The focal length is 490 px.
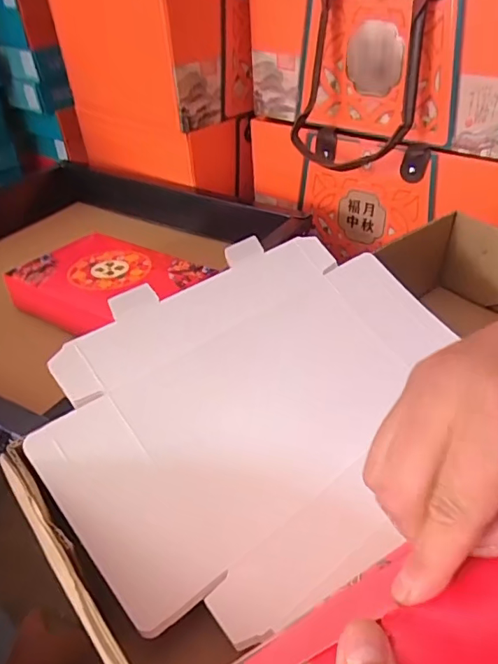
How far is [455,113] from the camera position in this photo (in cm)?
55.6

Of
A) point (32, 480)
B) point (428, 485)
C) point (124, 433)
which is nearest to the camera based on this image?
point (428, 485)

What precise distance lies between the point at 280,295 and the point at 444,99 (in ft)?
1.128

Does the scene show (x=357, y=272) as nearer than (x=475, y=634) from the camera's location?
No

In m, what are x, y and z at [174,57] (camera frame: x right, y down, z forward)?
(-0.091, -0.338, 0.642)

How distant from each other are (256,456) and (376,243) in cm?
44.5

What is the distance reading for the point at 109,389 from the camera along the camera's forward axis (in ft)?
1.022

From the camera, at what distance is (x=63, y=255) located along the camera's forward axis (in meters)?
0.581

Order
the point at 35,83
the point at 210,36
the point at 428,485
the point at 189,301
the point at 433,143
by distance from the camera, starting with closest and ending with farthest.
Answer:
the point at 428,485
the point at 189,301
the point at 433,143
the point at 210,36
the point at 35,83

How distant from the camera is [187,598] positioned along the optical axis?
26.9 centimetres

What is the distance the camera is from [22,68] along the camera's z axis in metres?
1.774

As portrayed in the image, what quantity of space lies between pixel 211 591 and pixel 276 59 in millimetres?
627

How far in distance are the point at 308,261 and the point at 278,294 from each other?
0.043 meters

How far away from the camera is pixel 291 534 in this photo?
0.966ft

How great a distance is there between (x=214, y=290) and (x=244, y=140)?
0.456m

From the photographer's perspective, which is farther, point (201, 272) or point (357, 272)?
point (201, 272)

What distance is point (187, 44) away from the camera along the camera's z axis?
2.077 ft

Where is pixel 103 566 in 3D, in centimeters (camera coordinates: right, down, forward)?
(-7.9, 12.8, 26.8)

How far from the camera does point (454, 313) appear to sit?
541 millimetres

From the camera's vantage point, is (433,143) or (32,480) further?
(433,143)

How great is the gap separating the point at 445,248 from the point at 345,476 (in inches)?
11.37

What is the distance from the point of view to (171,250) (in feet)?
2.429

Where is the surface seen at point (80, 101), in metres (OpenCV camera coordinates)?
(-0.243, -0.332, 0.761)
